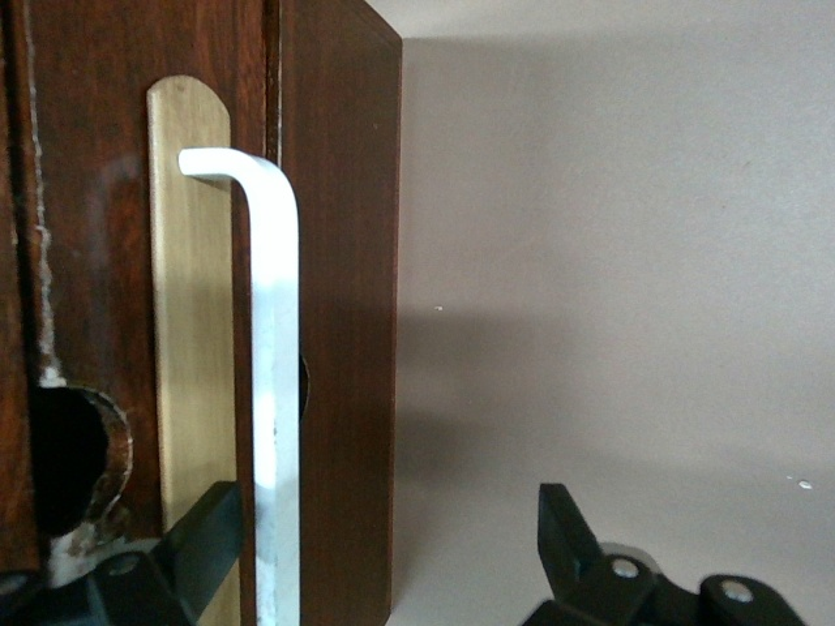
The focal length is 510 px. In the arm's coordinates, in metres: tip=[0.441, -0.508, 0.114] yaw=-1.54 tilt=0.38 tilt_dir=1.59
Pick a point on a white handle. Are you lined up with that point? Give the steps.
White handle: at (275, 393)
Spot straight below the gripper: (488, 411)
Gap right in the image ≈ -0.018 m
Gap up in the image ≈ 0.045 m
Image right, in the arm's axes = (cos(yaw), sin(yaw)) = (cos(-1.54), sin(-1.54)) = (0.031, -1.000)
Image up, in the arm's axes = (-sin(yaw), cos(yaw)) = (1.000, 0.031)
Move = gap right · image right + gap up · image up = -0.018 · (0.031, -1.000) + 0.045 · (1.000, 0.031) = (0.044, 0.019) m
Target = tip + move = (0.441, -0.508) + (0.044, 0.019) = (0.485, -0.489) m
Length of the move = √(0.044² + 0.019²) = 0.048 m
Lined up (within 0.02 m)? 0.048 ≥ 0.02, so no
